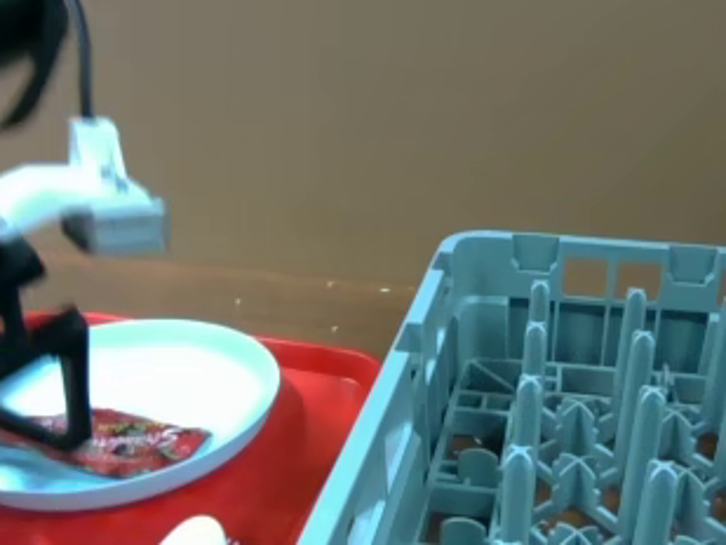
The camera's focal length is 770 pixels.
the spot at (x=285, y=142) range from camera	63 centimetres
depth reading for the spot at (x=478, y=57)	56 centimetres
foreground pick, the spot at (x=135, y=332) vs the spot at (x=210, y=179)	the spot at (x=135, y=332)
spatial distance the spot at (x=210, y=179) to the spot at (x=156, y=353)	18 centimetres
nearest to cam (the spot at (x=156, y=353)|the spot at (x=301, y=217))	the spot at (x=156, y=353)
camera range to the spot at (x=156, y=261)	71 centimetres
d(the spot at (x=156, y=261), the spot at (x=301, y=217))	15 centimetres
